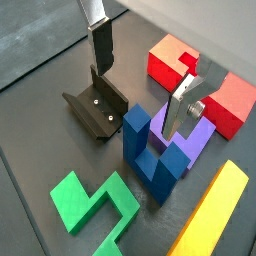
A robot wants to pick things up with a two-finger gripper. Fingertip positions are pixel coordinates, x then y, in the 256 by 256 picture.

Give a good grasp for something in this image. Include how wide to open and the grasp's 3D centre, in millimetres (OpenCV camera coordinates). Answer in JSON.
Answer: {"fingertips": [[117, 146], [157, 128]], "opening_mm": 70, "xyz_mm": [21, 12, 251]}

